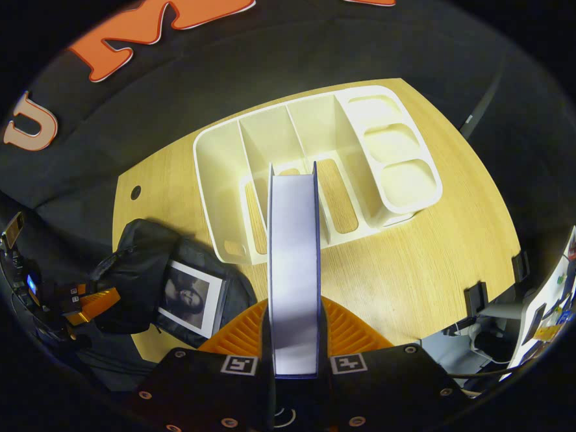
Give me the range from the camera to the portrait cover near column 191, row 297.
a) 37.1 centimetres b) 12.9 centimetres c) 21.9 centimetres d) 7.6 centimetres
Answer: a) 37.1 centimetres
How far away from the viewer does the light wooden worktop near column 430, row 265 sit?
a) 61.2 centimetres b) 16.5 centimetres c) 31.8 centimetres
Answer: c) 31.8 centimetres
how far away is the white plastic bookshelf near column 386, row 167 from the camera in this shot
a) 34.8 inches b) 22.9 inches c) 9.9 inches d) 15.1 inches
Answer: c) 9.9 inches
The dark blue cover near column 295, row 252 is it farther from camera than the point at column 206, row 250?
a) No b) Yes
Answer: a) No
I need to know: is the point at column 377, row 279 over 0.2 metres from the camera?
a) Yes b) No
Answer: a) Yes
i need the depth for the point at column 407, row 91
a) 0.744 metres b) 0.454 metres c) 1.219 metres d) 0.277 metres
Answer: b) 0.454 metres
